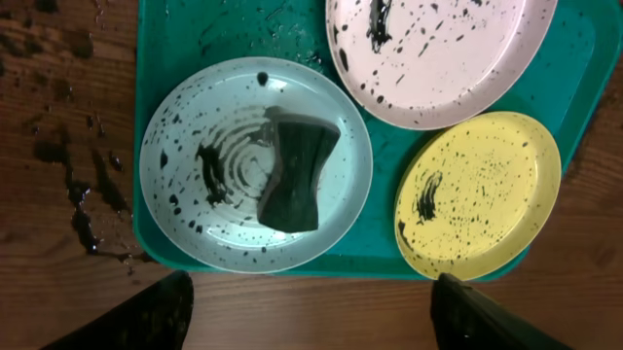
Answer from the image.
Q1. Compared to the spot at (234,154), how much farther from the lens is the spot at (606,170)?
A1. 10.5 cm.

Q2. Work out how far the spot at (94,101) is from the camera's viewpoint.
A2. 23.3 cm.

Q3. Can you tell how far the spot at (584,17) is from the camera?
A3. 28.9 cm.

Q4. Depth reading at the spot at (223,36)?
A4. 23.3 cm.

Q5. What's the length of the vector from the spot at (309,153) to the spot at (94,101)?
A5. 16.4 cm.

Q6. Depth reading at the spot at (309,153)?
A6. 24.1 cm.

Q7. How far away from the viewer does the spot at (592,325) sit?
A7. 46.9 cm.

